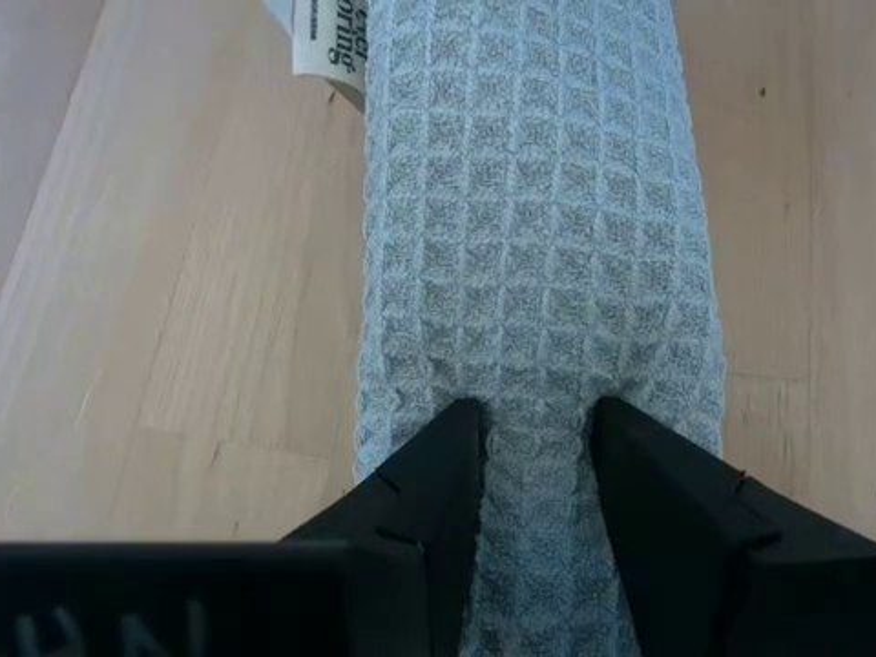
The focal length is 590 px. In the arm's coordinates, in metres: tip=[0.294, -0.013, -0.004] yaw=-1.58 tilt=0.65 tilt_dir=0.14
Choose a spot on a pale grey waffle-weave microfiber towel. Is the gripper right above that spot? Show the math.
Pale grey waffle-weave microfiber towel: at (541, 309)
Where the gripper would land: (534, 437)
Error right in the image ≈ 0.002 m
Error up in the image ≈ 0.020 m
Image right, in the arm's axes = (cos(yaw), sin(yaw)) = (cos(-1.58), sin(-1.58)) = (-0.009, -1.000)
Image up, in the arm's axes = (-sin(yaw), cos(yaw)) = (1.000, -0.009)
Move = error right × image right + error up × image up = 0.002 × (-0.009, -1.000) + 0.020 × (1.000, -0.009) = (0.020, -0.002) m
Goal = tip + move = (0.294, -0.013) + (0.020, -0.002) = (0.314, -0.015) m
Length of the move = √(0.020² + (-0.002)²) = 0.02010 m
Lined up (within 0.02 m)? 0.02010 ≥ 0.02, so no
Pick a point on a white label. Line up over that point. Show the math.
White label: at (331, 46)
Where the gripper would land: (534, 437)
Error right in the image ≈ -0.039 m
Error up in the image ≈ 0.078 m
Image right, in the arm's axes = (cos(yaw), sin(yaw)) = (cos(-1.58), sin(-1.58)) = (-0.009, -1.000)
Image up, in the arm's axes = (-sin(yaw), cos(yaw)) = (1.000, -0.009)
Move = error right × image right + error up × image up = -0.039 × (-0.009, -1.000) + 0.078 × (1.000, -0.009) = (0.078, 0.038) m
Goal = tip + move = (0.294, -0.013) + (0.078, 0.038) = (0.372, 0.025) m
Length of the move = √(0.078² + 0.038²) = 0.087 m
Lined up before the move (within 0.02 m)? 0.087 ≥ 0.02, so no
